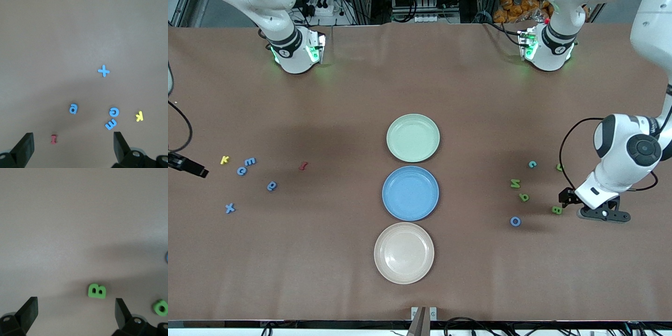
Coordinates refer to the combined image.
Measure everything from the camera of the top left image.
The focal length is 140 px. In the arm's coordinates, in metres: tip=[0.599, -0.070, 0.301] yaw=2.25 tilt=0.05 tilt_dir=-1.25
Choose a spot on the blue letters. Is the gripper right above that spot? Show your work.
Blue letters: pixel (113, 124)
Going straight down, the gripper lands at: (83, 94)
Error right in the image ≈ 0.101 m
Error up in the image ≈ -0.104 m
Image right, in the arm's axes = (cos(yaw), sin(yaw)) = (cos(2.25), sin(2.25)) = (-0.628, 0.778)
Image up, in the arm's axes = (-sin(yaw), cos(yaw)) = (-0.778, -0.628)
Move = error right · image right + error up · image up = 0.101 · (-0.628, 0.778) + (-0.104) · (-0.778, -0.628) = (0.017, 0.144) m
Target = tip + move = (0.599, -0.070) + (0.017, 0.144) = (0.616, 0.074) m
Length of the move = √(0.017² + 0.144²) = 0.145 m
Lined up (within 0.02 m)? 0.145 ≥ 0.02, so no
